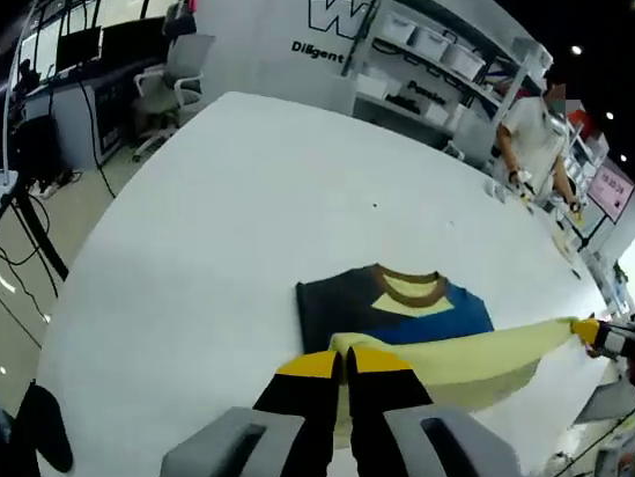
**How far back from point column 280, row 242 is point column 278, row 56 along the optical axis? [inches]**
about 62.0 inches

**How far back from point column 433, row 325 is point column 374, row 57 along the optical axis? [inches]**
about 64.9 inches

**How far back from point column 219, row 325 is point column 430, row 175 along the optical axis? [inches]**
about 19.3 inches

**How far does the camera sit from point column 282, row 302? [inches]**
about 11.4 inches

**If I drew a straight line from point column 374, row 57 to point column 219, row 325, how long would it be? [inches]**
about 105.7 inches

